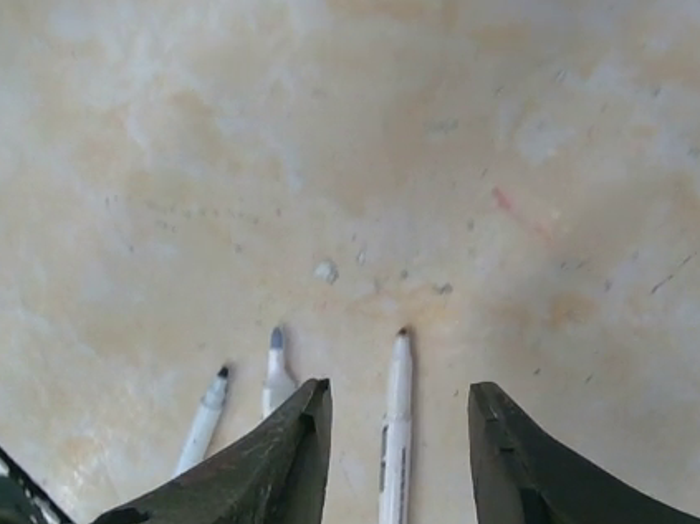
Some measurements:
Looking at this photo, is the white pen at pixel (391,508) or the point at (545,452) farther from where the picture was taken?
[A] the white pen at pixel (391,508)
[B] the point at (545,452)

[A]

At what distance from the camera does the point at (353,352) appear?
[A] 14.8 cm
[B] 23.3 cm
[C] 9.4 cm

[B]

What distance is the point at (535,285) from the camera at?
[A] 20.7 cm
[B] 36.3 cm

[A]

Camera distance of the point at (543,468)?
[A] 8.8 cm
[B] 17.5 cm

[A]

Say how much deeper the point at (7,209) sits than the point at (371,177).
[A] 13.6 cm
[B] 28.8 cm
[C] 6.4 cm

[C]

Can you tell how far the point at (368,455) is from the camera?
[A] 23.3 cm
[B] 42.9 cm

[A]

